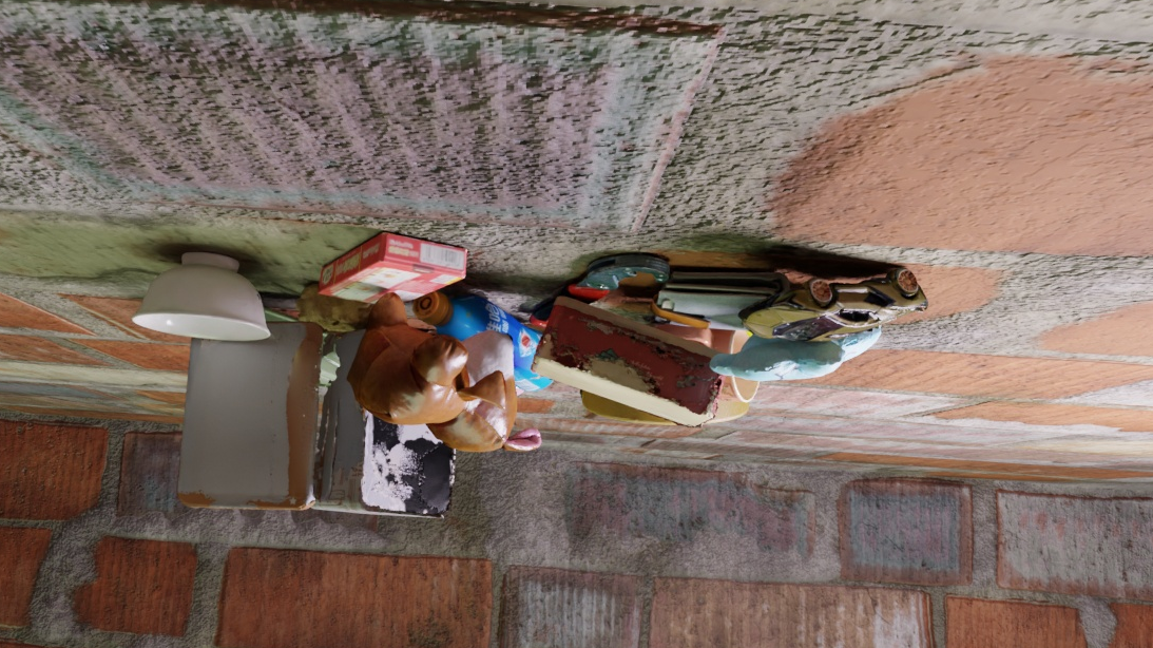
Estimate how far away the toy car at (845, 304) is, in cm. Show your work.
Opposite edges: (744, 325), (921, 287)
Physical span ≈ 13.9 cm
Span in the image = √((921 - 744)² + (325 - 287)²) = 181 px
Focal length ≈ 970 px
Distance = focal length × physical span / span in the image = 970 × 13.9 / 181 = 74.5 cm
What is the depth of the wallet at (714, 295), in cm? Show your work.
Opposite edges: (667, 281), (788, 288)
Physical span ≈ 10.5 cm
Span in the image = √((788 - 667)² + (288 - 281)²) = 121 px
Distance = focal length × physical span / span in the image = 970 × 10.5 / 121 = 84.2 cm
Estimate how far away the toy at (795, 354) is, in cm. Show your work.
Opposite edges: (711, 358), (870, 347)
Physical span ≈ 13.5 cm
Span in the image = √((870 - 711)² + (358 - 347)²) = 159 px
Distance = focal length × physical span / span in the image = 970 × 13.5 / 159 = 82.4 cm
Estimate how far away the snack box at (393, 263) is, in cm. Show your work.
Opposite edges: (322, 268), (466, 267)
Physical span ≈ 12.2 cm
Span in the image = √((466 - 322)² + (268 - 267)²) = 144 px
Distance = focal length × physical span / span in the image = 970 × 12.2 / 144 = 82.2 cm
